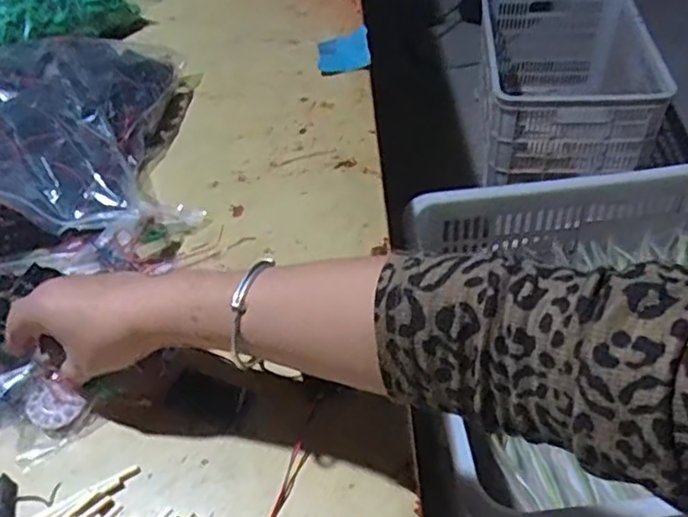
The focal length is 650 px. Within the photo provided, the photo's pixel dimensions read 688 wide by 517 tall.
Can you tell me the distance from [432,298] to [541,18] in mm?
1983

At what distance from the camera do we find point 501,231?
0.843 metres

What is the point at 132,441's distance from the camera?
482mm

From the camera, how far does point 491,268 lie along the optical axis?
31.8 centimetres

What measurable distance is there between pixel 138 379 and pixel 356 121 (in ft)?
1.312

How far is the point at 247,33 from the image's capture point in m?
0.943

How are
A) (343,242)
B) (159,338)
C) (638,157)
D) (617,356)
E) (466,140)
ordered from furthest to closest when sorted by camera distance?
1. (466,140)
2. (638,157)
3. (343,242)
4. (159,338)
5. (617,356)

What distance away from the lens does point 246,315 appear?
0.385 meters

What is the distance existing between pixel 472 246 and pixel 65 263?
50.2 cm

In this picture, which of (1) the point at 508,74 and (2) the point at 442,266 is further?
(1) the point at 508,74

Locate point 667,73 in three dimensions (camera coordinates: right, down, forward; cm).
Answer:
(97.5, -55.8, 196.9)

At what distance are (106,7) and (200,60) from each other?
0.155m

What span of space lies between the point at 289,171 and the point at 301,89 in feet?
0.517

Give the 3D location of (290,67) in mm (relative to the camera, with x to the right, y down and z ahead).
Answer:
(-69, -247, 847)

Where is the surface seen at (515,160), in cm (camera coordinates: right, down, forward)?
(44.2, -25.2, 168.3)

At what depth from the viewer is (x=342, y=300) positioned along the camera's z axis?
0.356 meters

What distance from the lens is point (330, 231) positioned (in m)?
0.618

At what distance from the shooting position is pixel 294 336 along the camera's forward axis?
0.365 meters

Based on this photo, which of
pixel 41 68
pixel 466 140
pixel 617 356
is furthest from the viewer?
pixel 466 140

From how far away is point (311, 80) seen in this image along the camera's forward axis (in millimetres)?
825

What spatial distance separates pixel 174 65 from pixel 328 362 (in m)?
0.582

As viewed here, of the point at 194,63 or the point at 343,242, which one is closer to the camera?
the point at 343,242
